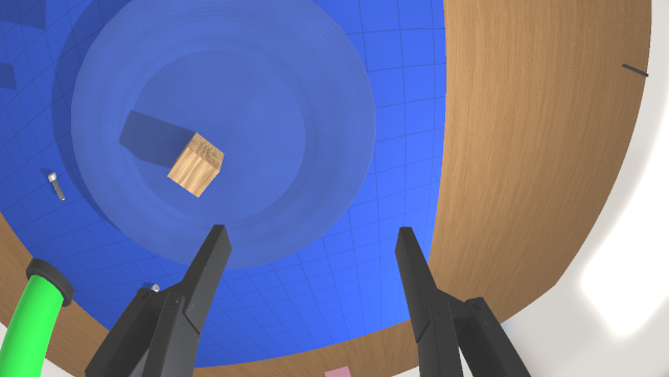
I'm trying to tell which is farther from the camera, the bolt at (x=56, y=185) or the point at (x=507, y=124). point at (x=507, y=124)
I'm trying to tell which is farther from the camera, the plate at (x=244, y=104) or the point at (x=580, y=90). point at (x=580, y=90)
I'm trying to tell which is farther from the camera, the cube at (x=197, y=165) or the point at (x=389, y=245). point at (x=389, y=245)
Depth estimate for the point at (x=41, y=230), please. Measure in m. 0.170
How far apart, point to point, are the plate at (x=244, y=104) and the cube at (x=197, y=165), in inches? 2.2
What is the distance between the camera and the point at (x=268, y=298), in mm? 314
